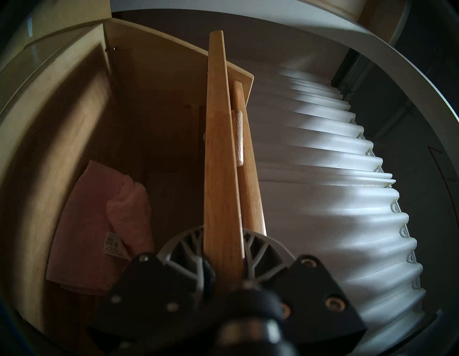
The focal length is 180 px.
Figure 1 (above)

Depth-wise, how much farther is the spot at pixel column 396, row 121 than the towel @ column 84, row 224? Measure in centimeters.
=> 149.6 cm.
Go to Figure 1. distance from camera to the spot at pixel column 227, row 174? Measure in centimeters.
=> 11.2 cm.
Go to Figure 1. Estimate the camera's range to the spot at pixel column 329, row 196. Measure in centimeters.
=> 131.6 cm.
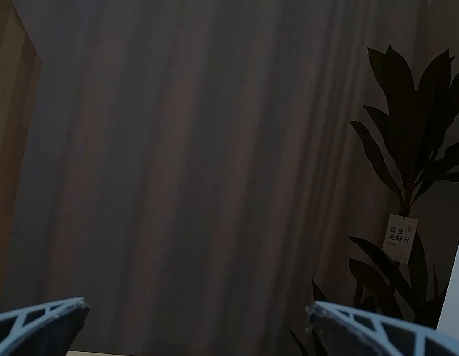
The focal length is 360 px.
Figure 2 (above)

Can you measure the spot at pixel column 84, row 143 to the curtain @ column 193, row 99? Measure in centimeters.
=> 36.9 cm.
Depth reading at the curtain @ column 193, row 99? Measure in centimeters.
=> 114.2 cm.
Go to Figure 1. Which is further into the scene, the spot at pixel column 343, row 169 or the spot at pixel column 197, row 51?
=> The spot at pixel column 343, row 169.
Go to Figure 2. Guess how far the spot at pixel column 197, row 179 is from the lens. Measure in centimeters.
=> 115.8 cm.
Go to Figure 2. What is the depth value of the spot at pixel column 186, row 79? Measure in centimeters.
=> 113.8 cm.
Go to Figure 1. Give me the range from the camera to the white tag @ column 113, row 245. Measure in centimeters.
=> 23.5 cm.
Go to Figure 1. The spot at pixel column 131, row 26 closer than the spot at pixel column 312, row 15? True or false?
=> True.
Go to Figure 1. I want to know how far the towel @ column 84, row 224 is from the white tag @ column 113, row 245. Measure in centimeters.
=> 5.5 cm.
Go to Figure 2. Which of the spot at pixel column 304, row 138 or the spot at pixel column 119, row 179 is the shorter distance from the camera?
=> The spot at pixel column 119, row 179.
